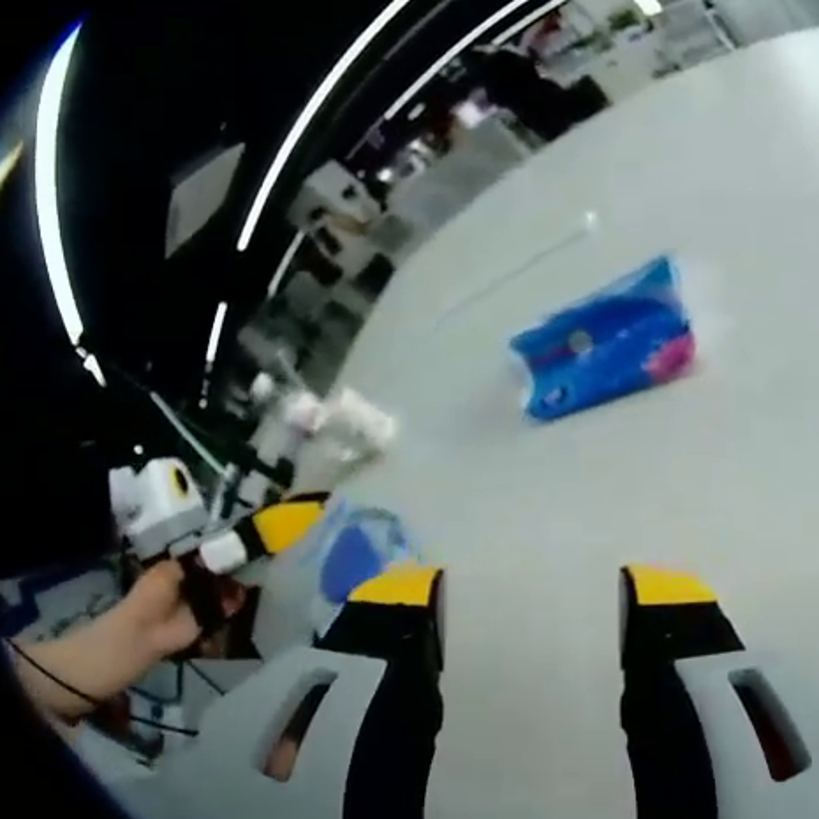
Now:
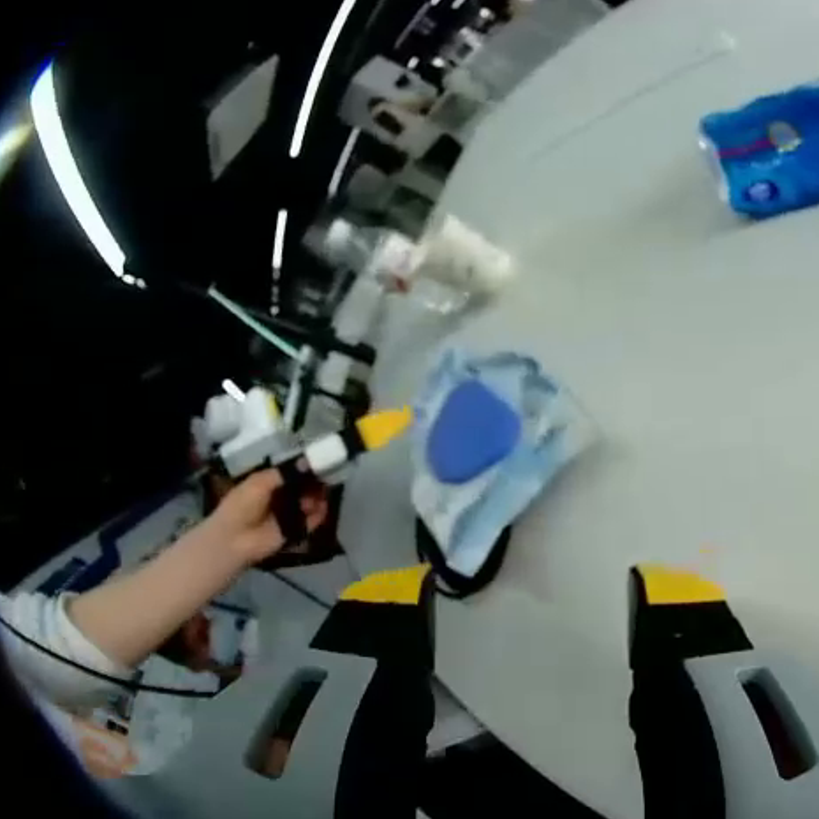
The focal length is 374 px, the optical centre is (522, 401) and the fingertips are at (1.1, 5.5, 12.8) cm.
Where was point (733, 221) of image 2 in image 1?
[535, 420]
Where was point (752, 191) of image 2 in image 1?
[548, 397]
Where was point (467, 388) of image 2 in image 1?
[351, 532]
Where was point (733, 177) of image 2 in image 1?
[538, 384]
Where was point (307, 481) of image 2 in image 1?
[217, 578]
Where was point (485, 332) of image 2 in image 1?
[368, 489]
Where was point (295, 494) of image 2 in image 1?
[208, 586]
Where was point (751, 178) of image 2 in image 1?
[550, 385]
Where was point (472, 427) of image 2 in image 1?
[352, 564]
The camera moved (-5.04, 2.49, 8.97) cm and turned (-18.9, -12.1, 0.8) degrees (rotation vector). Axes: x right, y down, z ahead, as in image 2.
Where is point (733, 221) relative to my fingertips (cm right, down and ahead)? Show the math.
Match in image 1: (535, 420)
Lens distortion: too large to triangulate
Depth by eye ≈ 16.3 cm
Right of the camera ≈ 11.6 cm
Down from the camera ≈ -9.9 cm
Offset = (right, down, depth) − fingertips = (11.6, -9.9, 16.3) − (1.1, 5.5, 12.8) = (10.5, -15.4, 3.5) cm
Between the fingers? no
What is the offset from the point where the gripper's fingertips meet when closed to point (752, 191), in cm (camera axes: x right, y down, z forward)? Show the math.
Match in image 1: (548, 397)
Lens distortion: too large to triangulate
Depth by eye ≈ 14.6 cm
Right of the camera ≈ 12.2 cm
Down from the camera ≈ -11.1 cm
Offset = (right, down, depth) − fingertips = (12.2, -11.1, 14.6) − (1.1, 5.5, 12.8) = (11.1, -16.6, 1.8) cm
Between the fingers? no
